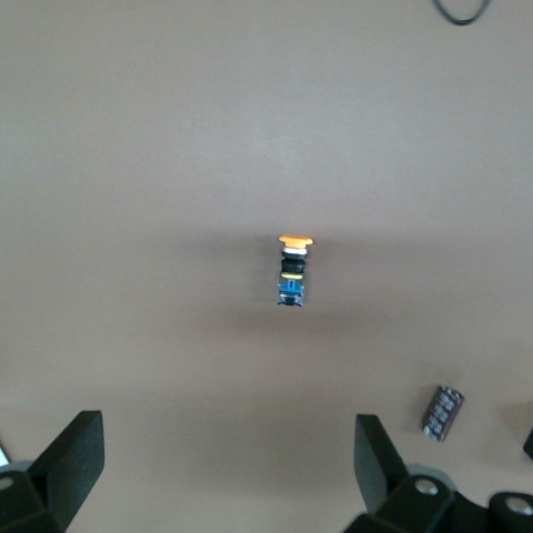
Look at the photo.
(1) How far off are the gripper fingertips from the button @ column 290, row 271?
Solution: 33.8 centimetres
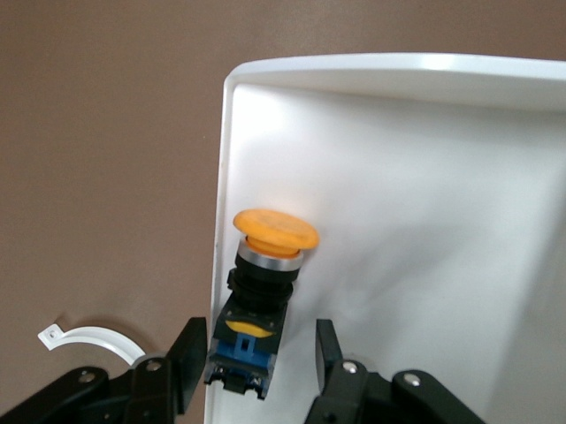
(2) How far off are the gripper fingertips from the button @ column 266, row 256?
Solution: 4.7 centimetres
